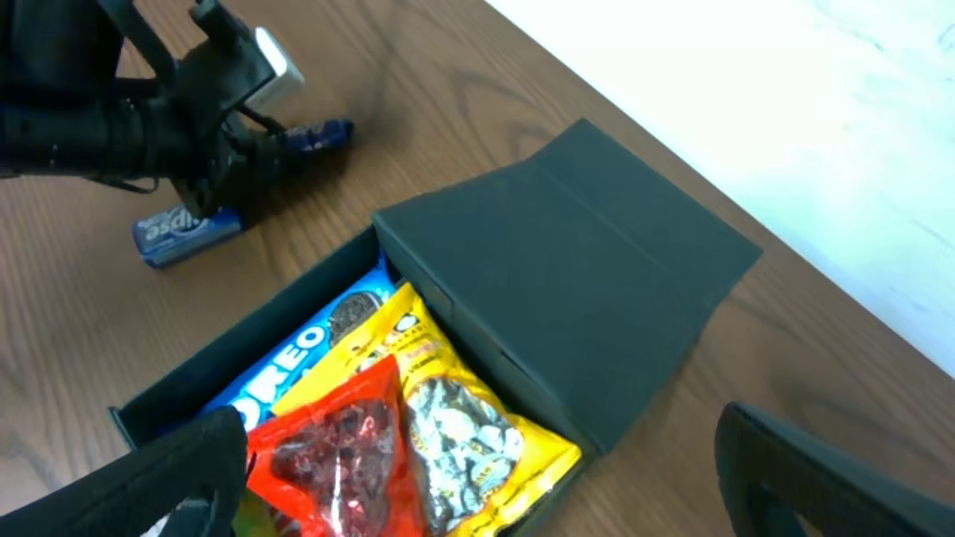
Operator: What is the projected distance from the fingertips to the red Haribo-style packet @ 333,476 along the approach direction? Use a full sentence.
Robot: Counting only the direction the gripper points, the red Haribo-style packet @ 333,476 is ahead of the jaw tips by 10.8 centimeters.
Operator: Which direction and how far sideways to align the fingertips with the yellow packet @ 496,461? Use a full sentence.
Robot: Measured left/right from the fingertips, the yellow packet @ 496,461 sits 1.2 centimeters right.
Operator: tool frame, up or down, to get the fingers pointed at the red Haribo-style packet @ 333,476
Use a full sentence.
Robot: To aim directly at the red Haribo-style packet @ 333,476, the end effector must shift, in its own frame, down.
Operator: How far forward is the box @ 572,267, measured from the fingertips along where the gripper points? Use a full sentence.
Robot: Along where the gripper points, the separation between its tips and the box @ 572,267 is 24.6 centimeters.
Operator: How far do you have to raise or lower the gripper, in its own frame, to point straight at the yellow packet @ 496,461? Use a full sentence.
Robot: The up/down move of the end effector in its own frame that lines it up with the yellow packet @ 496,461 is 14.3 centimeters down.
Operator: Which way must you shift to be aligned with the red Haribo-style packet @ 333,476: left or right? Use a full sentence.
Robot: Measured against the claw, the red Haribo-style packet @ 333,476 lies left.
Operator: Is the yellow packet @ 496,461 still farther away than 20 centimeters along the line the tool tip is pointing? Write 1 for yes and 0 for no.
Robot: 0
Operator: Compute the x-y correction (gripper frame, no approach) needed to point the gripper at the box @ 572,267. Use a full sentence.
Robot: To center the box @ 572,267 on the tool axis, the gripper moves 7.0 centimeters right and 7.5 centimeters down.
